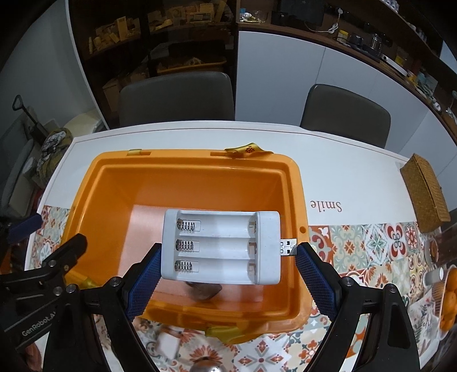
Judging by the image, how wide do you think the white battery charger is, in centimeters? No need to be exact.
5
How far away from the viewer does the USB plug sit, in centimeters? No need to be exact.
11
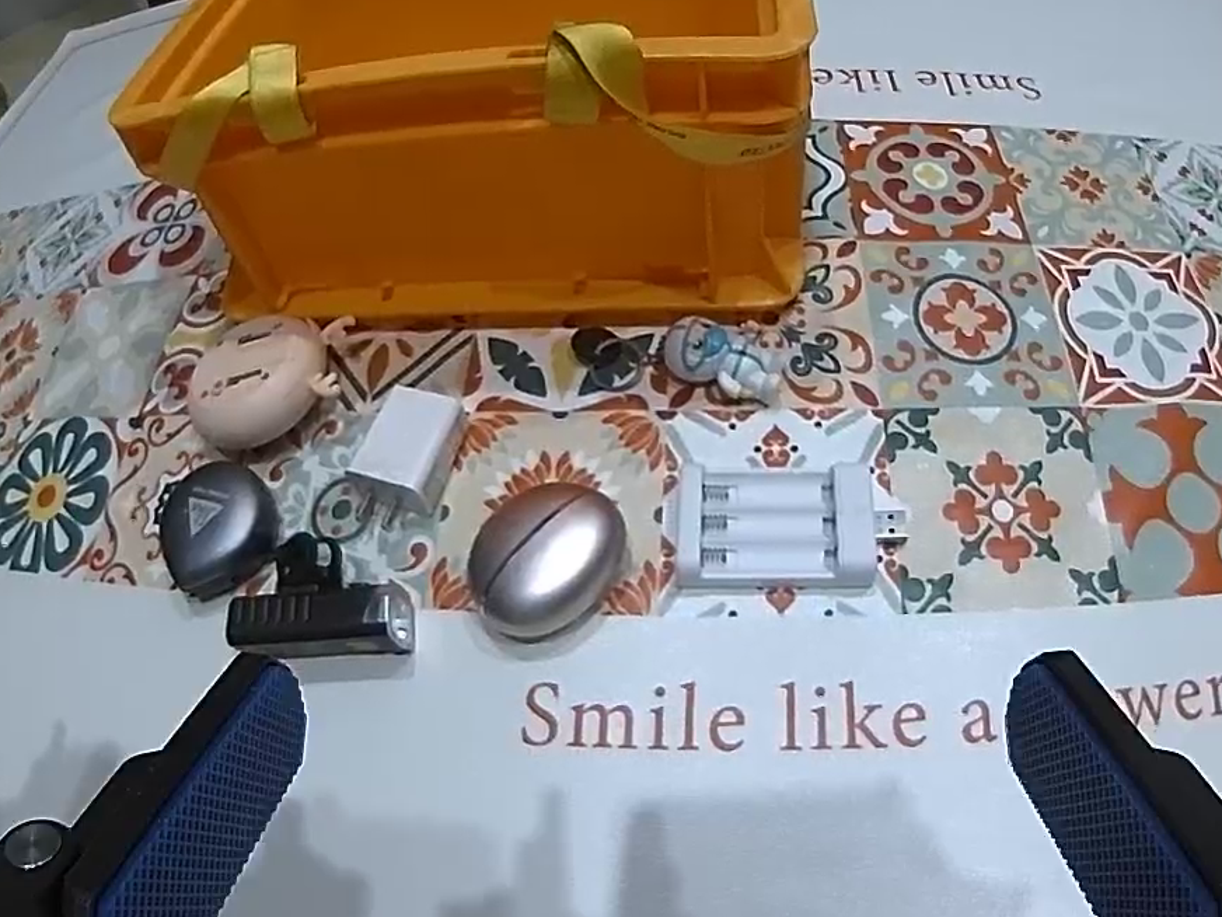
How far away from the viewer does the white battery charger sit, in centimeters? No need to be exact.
33
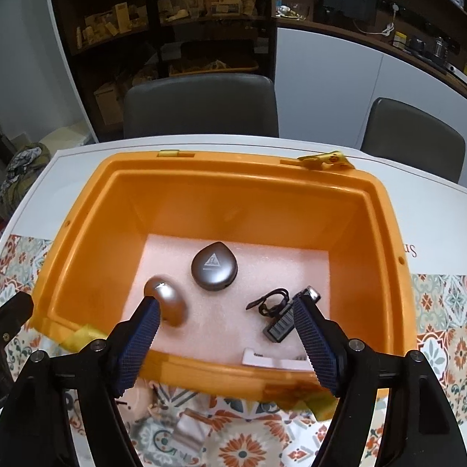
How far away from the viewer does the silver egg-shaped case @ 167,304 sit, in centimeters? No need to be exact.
20
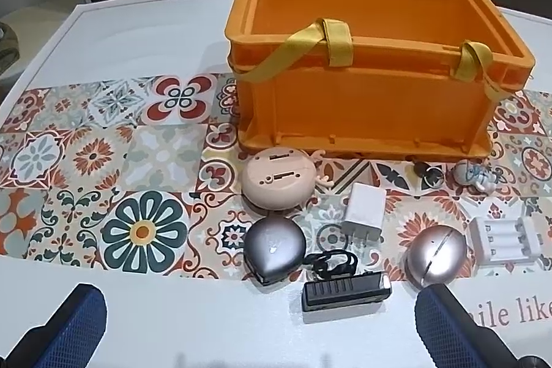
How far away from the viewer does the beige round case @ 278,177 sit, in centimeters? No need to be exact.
35
